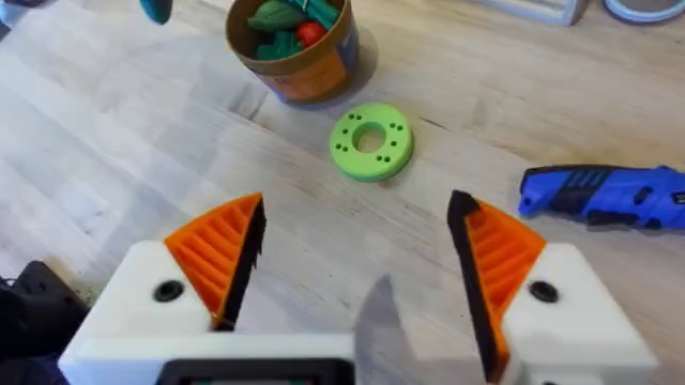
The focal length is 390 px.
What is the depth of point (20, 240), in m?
0.524
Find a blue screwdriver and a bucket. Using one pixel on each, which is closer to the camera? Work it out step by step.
Blue screwdriver: at (605, 195), depth ≈ 31.7 cm
Bucket: at (310, 65), depth ≈ 39.9 cm
Compare the depths: 31.7 < 39.9
Closer to the camera: blue screwdriver
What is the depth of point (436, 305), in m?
0.357
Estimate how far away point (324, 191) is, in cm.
42.9
